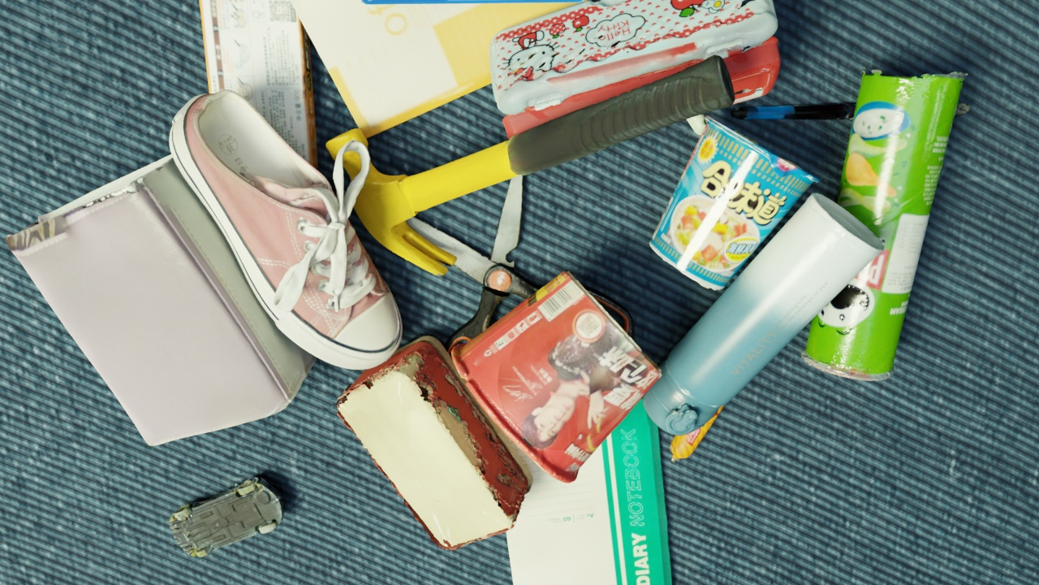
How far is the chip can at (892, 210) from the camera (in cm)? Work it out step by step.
Opposite edges: (914, 76), (847, 377)
Physical size across the line of sight: about 24.2 cm
Size in the image = sqrt((914 - 847)^2 + (377 - 76)^2) = 308 px
Focal length: about 740 px
Depth = focal length * physical size / size in the image = 740 * 24.2 / 308 = 58.1 cm
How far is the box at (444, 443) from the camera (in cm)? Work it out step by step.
Opposite edges: (380, 364), (492, 536)
Physical size across the line of sight: about 17.0 cm
Size in the image = sqrt((492 - 380)^2 + (536 - 364)^2) = 205 px
Depth = focal length * physical size / size in the image = 740 * 17.0 / 205 = 61.4 cm
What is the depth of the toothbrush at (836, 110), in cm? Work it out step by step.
Opposite edges: (731, 110), (969, 110)
Physical size across the line of sight: about 19.2 cm
Size in the image = 969 - 731 = 238 px
Depth = focal length * physical size / size in the image = 740 * 19.2 / 238 = 59.7 cm
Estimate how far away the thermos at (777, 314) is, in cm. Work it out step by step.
Opposite edges: (853, 215), (651, 418)
Physical size across the line of sight: about 22.5 cm
Size in the image = sqrt((853 - 651)^2 + (418 - 215)^2) = 286 px
Depth = focal length * physical size / size in the image = 740 * 22.5 / 286 = 58.2 cm
